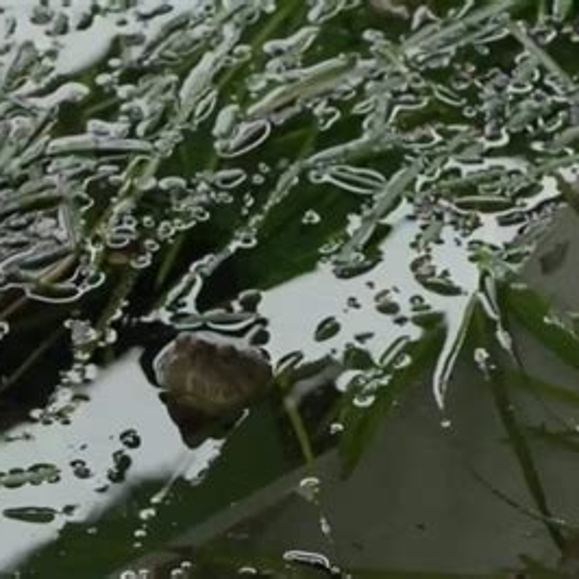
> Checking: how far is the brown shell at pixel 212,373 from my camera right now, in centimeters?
Approximately 73.2 centimeters
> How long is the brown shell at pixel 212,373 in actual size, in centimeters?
Approximately 3.2 centimeters
